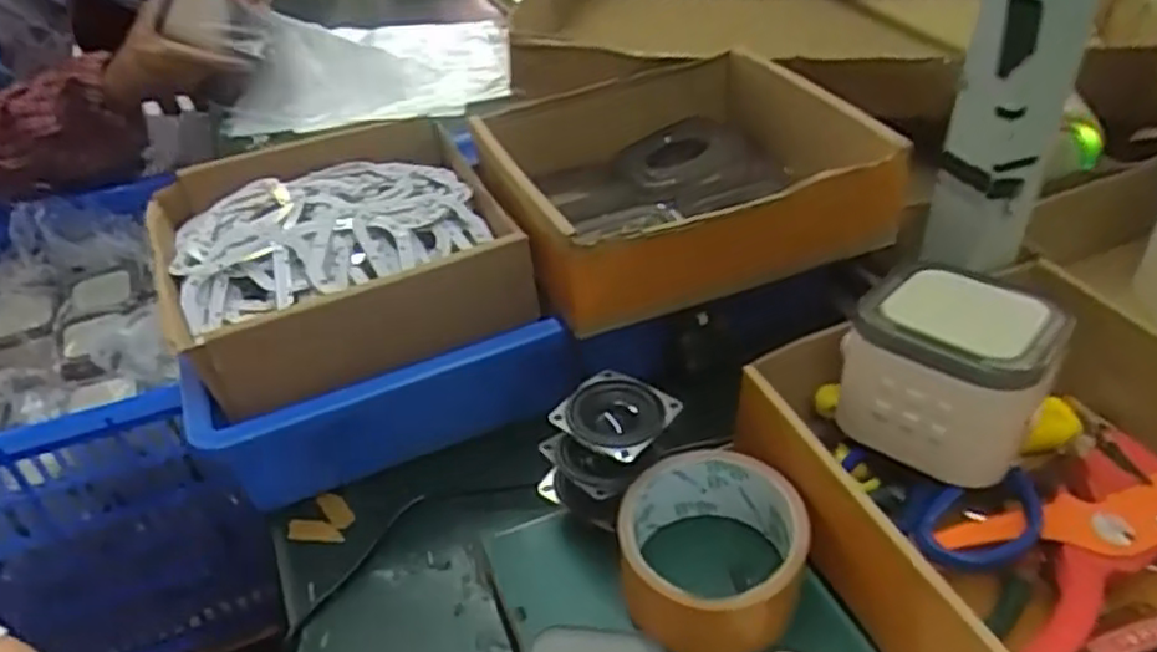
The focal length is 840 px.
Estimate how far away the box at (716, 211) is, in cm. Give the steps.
Edges: (530, 247), (911, 141)
Physical span ≈ 27.1 cm
Span in pixels = √((911 − 530)² + (247 − 141)²) = 395 px
Depth = focal length × physical span ÷ span in pixels = 840 × 27.1 ÷ 395 = 57.6 cm
